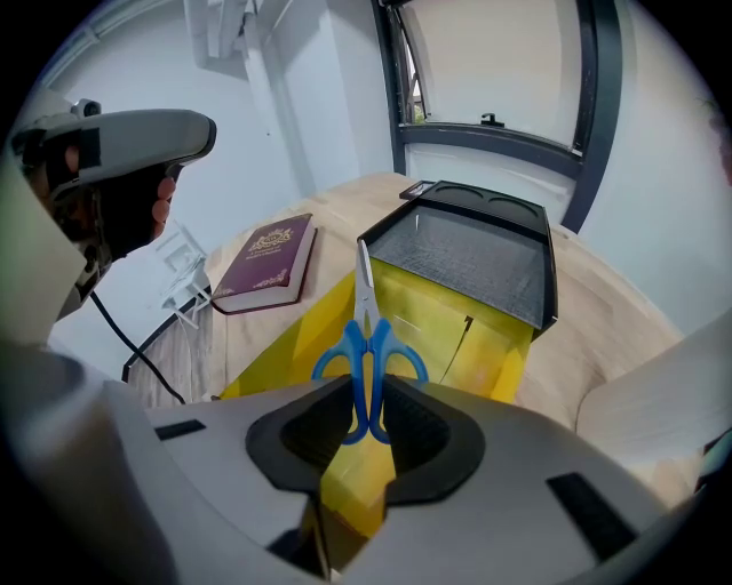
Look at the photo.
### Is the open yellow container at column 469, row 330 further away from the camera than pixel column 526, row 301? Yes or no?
yes

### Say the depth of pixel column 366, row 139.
around 69.9 centimeters

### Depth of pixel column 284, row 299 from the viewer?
around 24.1 centimeters

